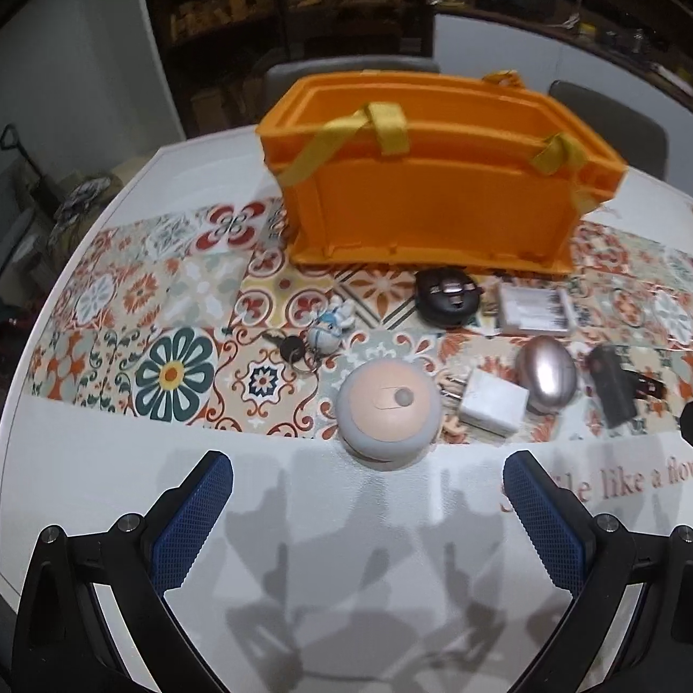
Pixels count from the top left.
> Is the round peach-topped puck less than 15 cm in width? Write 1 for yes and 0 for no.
1
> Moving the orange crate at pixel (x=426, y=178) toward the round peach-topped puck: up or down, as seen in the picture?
down
